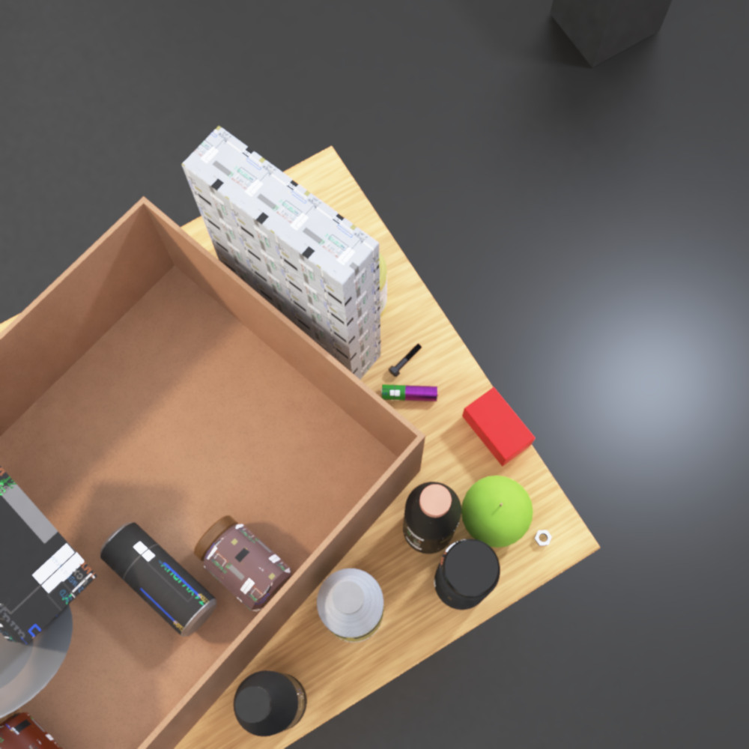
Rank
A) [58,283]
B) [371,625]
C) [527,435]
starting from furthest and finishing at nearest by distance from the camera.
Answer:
[527,435] → [58,283] → [371,625]

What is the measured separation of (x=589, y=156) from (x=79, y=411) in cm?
135.6

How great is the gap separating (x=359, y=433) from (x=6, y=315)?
3.814 ft

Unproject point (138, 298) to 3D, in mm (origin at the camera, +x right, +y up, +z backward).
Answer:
(-287, 92, -1229)

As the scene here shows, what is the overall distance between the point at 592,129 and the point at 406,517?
1400 millimetres

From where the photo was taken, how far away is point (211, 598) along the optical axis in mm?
1090

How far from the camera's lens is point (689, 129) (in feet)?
7.136

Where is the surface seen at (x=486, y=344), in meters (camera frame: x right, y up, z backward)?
(0.225, 0.059, -2.035)

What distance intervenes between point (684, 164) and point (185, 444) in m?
1.411

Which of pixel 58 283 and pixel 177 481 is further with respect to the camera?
pixel 177 481

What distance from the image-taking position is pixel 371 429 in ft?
3.799

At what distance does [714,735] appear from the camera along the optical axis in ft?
5.940

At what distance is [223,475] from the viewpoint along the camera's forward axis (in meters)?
1.168

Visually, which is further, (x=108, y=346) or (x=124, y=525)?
(x=108, y=346)

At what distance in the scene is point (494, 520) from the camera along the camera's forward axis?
108.2 cm

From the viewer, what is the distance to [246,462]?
1.173 m

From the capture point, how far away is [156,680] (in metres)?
1.102

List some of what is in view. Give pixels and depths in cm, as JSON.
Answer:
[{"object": "box", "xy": [290, 249], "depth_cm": 91.5}]
